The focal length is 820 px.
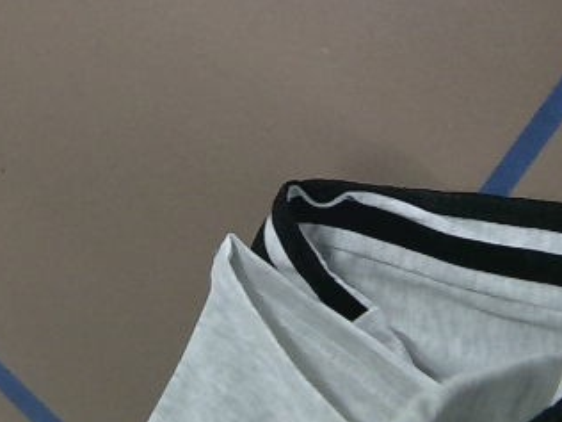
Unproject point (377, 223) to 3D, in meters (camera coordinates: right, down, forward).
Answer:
(0.038, 0.005, 0.322)

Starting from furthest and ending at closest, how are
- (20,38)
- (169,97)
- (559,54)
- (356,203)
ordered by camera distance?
(20,38)
(169,97)
(356,203)
(559,54)

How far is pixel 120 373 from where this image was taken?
36.4 centimetres

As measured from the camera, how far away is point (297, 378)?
1.068ft

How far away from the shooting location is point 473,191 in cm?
31.1

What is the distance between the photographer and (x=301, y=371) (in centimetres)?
32.7

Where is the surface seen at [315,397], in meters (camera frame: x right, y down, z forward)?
(0.014, 0.072, 0.326)

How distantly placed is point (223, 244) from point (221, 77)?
72 mm

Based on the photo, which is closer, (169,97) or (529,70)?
(529,70)

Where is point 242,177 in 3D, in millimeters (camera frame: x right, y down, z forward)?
(-16, -14, 345)

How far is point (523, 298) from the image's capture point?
0.998 feet

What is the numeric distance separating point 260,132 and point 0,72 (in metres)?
0.14

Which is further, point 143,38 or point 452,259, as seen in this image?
point 143,38

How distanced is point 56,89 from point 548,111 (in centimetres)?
21.7

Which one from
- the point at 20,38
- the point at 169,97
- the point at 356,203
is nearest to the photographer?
the point at 356,203

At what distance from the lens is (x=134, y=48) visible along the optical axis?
0.36 metres

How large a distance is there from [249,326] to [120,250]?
0.07 meters

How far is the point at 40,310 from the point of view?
0.38 m

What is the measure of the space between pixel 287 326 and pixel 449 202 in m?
0.08

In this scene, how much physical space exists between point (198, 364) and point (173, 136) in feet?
0.32

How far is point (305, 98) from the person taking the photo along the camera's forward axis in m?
0.34

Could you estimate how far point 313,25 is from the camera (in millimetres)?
334

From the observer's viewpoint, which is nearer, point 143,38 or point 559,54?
point 559,54
